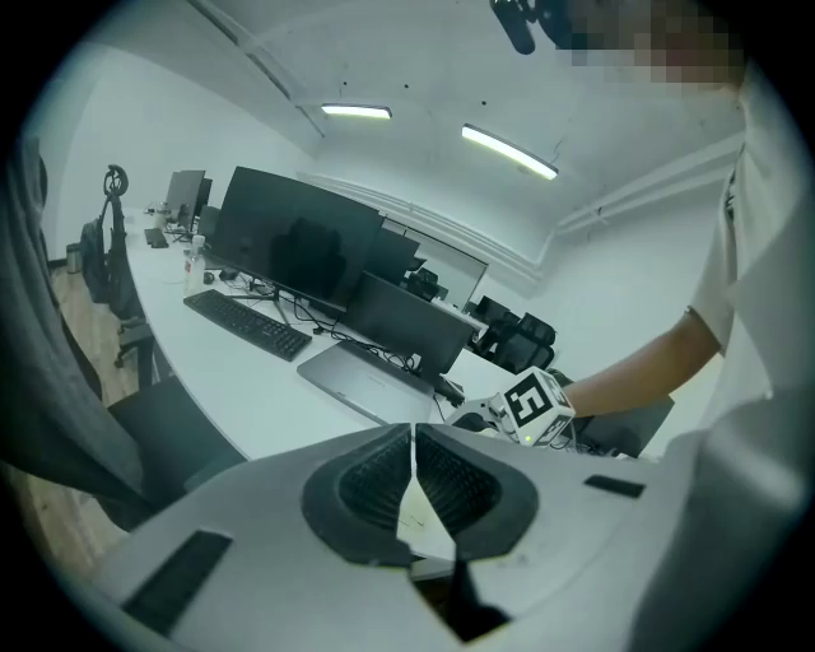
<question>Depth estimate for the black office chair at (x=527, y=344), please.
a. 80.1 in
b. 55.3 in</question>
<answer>b. 55.3 in</answer>
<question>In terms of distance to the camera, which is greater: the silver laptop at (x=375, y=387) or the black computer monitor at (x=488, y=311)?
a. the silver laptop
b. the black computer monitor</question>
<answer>b. the black computer monitor</answer>
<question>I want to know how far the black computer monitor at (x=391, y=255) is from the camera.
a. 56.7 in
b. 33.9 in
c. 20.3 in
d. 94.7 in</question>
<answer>b. 33.9 in</answer>
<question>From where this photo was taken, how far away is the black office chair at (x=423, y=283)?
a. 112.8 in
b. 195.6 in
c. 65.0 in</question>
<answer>a. 112.8 in</answer>
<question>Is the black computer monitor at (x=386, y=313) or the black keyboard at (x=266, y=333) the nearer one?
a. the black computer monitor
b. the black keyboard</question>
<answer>b. the black keyboard</answer>
